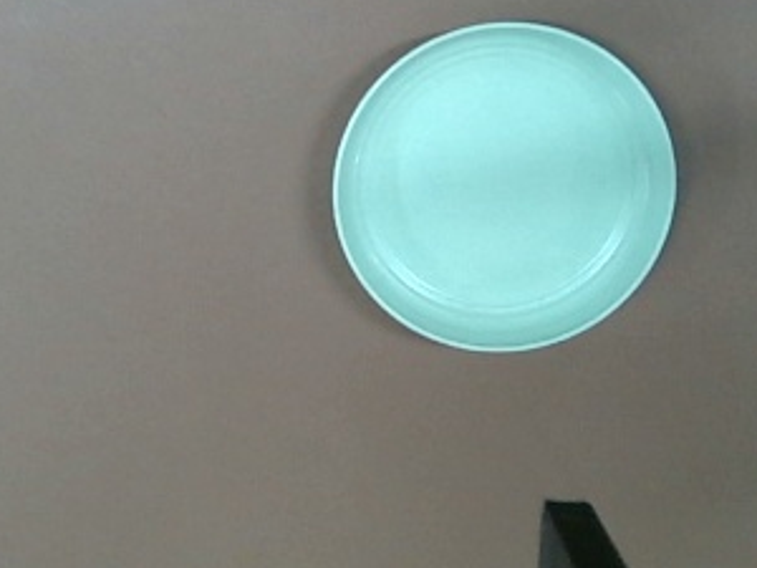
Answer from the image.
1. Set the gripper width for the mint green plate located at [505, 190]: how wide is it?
About 20.4 cm.
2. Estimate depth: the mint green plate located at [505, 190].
About 59.3 cm.
